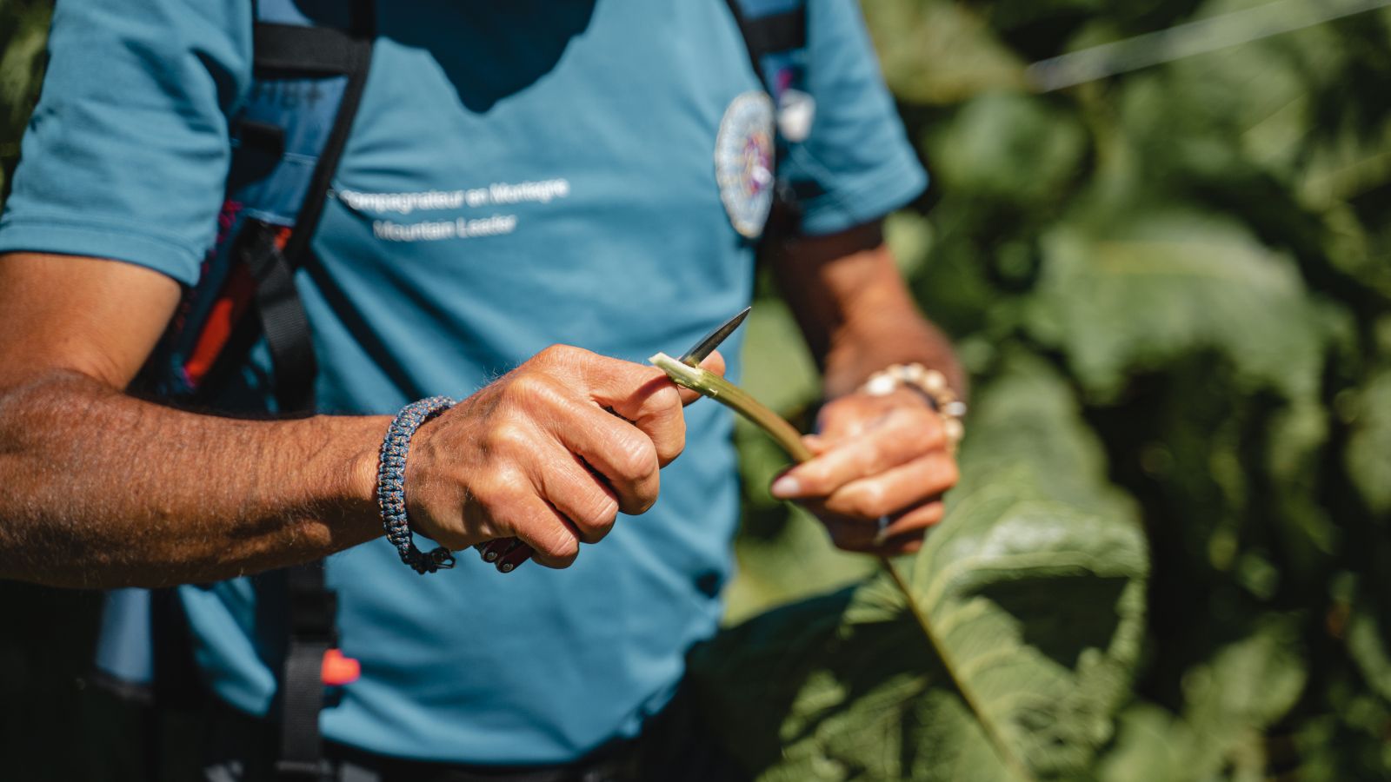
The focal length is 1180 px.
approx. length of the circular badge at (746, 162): 3 inches
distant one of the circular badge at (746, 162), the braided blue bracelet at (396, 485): The circular badge
